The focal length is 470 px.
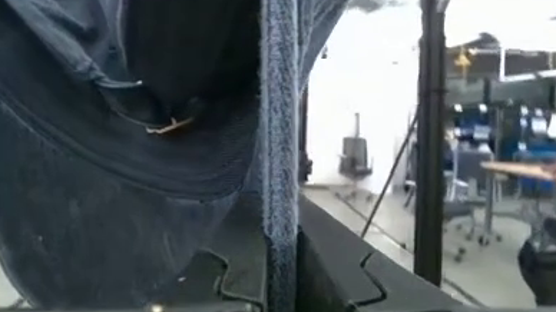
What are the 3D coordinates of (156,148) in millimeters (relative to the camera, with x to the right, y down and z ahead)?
(-42, -3, 158)

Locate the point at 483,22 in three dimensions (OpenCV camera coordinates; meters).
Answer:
(2.062, -1.361, 4.840)

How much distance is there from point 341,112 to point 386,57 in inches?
31.92

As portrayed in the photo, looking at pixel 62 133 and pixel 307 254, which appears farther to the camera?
pixel 62 133

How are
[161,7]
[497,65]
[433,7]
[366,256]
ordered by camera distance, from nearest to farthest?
[366,256], [161,7], [433,7], [497,65]

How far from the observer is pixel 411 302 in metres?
0.062

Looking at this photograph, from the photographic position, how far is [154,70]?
0.498 ft

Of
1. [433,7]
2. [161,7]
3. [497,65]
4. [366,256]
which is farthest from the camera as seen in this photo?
[497,65]

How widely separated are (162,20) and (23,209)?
0.282ft

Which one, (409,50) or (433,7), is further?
(409,50)

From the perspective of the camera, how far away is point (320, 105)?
573.9 cm

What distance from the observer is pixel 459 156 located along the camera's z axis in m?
5.488

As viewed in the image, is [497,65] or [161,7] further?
[497,65]

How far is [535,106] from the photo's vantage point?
16.718ft

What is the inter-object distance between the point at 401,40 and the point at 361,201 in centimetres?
193.5

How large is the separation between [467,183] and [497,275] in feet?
3.762

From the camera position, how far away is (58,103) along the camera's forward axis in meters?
0.158

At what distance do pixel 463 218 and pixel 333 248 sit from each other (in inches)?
234.64

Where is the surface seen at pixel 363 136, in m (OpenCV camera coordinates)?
(1.002, -0.240, 5.693)

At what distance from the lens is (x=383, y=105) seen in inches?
220.33

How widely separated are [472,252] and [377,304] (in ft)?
19.030

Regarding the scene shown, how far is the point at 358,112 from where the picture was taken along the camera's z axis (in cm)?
565.5

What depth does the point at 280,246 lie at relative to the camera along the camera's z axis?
0.276ft
